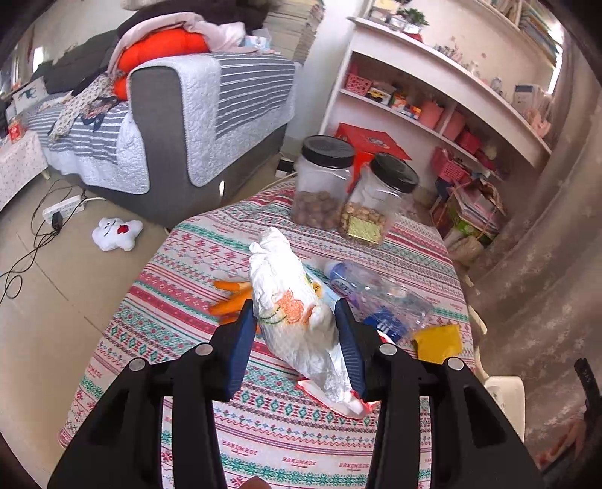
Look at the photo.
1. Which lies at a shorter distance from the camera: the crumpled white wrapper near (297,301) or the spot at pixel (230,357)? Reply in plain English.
Closer: the spot at pixel (230,357)
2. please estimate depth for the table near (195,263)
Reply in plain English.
The table near (195,263) sits about 327 mm away.
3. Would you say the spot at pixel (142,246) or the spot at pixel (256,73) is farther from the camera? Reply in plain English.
It would be the spot at pixel (142,246).
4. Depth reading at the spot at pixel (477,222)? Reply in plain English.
I'd say 779 mm.
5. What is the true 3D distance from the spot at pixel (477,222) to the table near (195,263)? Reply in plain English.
I'd say 1051 mm.
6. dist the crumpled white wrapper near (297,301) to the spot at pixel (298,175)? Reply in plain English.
I get 302 mm.
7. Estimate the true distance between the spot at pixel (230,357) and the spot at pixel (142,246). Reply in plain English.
That's roughly 685 mm.
